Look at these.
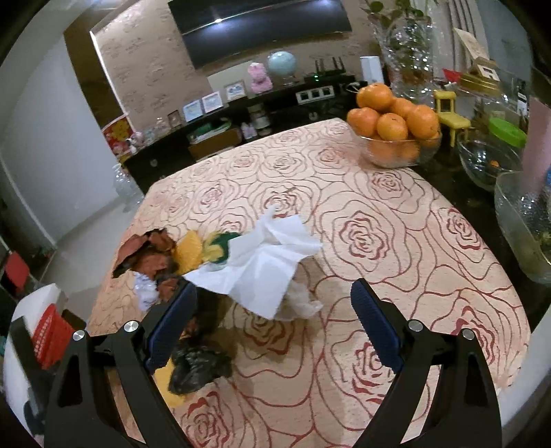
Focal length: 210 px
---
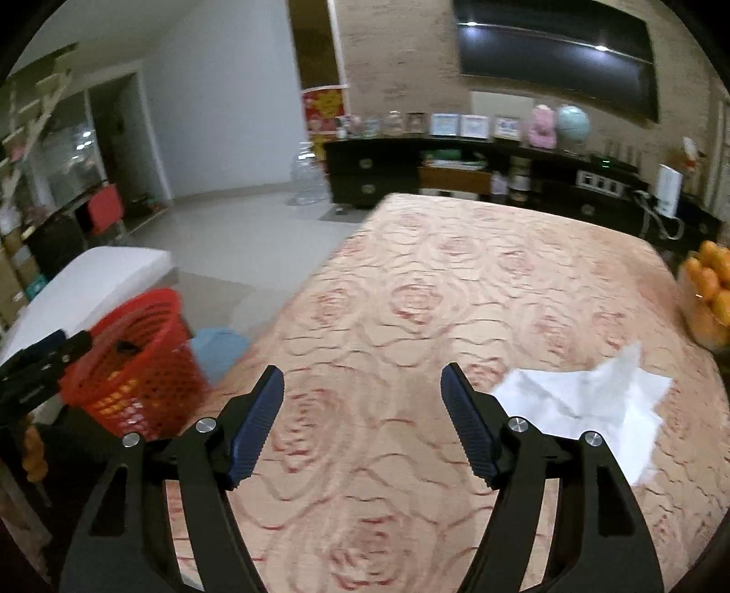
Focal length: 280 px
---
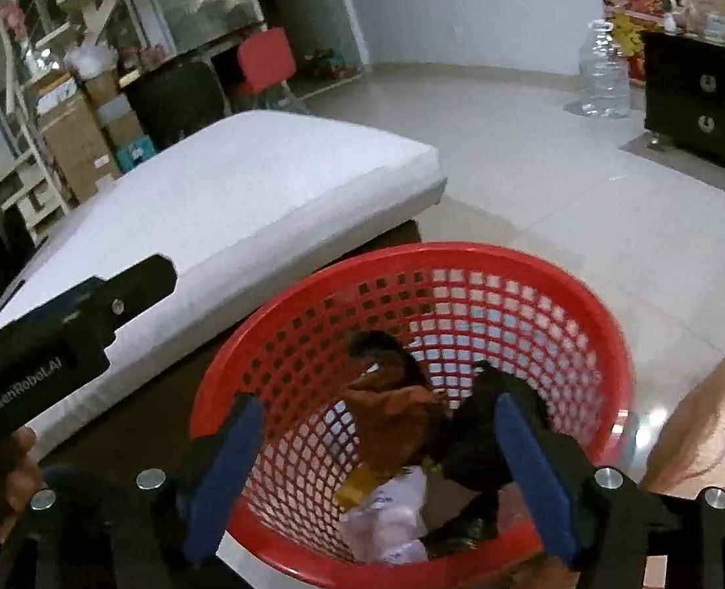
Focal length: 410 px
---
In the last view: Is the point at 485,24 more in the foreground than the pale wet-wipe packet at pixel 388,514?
no
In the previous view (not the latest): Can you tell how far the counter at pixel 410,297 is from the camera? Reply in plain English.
Maybe 33.0 cm.
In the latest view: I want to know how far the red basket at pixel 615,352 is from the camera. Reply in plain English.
Roughly 14.6 cm.
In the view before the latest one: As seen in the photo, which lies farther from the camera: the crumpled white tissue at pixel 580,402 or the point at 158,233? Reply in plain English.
The point at 158,233 is the farther one.
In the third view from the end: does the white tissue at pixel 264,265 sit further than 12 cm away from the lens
yes
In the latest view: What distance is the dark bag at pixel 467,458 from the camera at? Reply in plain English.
Approximately 21.3 cm.
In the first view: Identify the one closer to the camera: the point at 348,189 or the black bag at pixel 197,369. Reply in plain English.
The closer one is the black bag at pixel 197,369.
